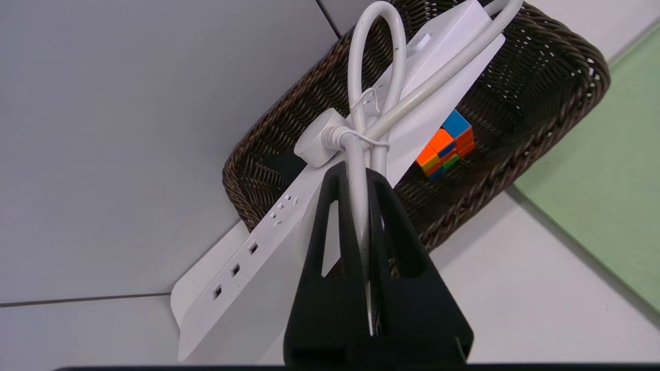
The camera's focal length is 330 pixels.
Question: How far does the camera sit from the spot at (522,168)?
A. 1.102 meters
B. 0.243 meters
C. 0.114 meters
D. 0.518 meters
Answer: B.

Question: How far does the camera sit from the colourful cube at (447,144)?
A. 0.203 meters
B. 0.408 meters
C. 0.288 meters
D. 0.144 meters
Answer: C.

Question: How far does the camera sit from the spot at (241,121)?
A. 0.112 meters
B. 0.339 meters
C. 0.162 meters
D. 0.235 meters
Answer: B.

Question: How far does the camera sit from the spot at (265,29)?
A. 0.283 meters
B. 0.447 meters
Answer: A.

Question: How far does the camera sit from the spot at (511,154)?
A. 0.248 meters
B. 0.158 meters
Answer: A.

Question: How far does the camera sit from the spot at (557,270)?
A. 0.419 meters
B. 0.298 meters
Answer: B.

